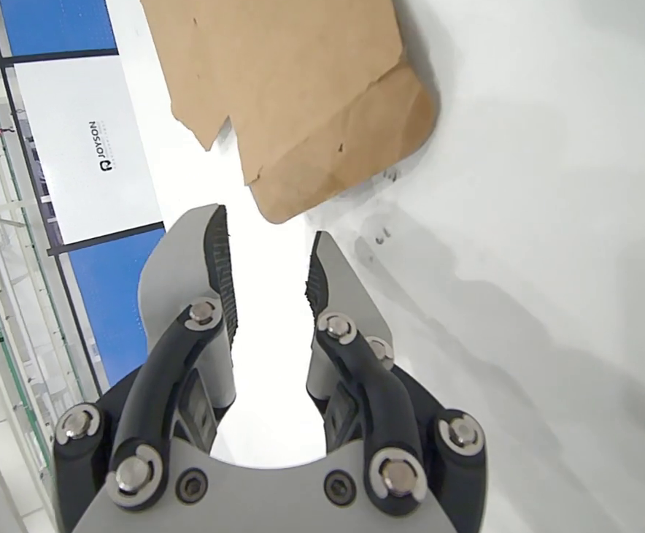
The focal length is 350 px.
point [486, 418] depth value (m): 0.104
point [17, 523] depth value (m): 3.825
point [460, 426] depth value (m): 0.078
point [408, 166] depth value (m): 0.098
